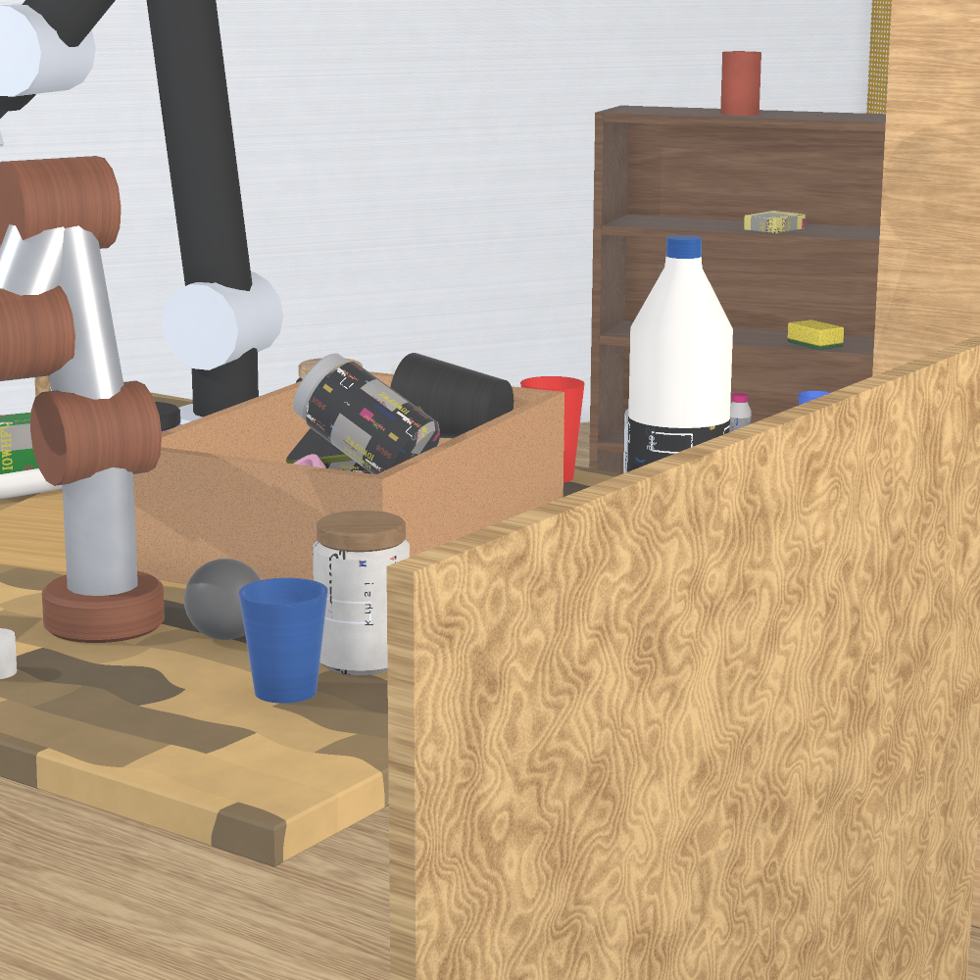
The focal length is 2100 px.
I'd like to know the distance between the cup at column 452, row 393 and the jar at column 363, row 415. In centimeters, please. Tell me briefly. Straight line: 19 cm.
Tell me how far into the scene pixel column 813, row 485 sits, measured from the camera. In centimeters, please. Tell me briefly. Maybe 167 cm.
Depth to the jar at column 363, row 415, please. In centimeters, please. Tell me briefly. Close to 186 cm.
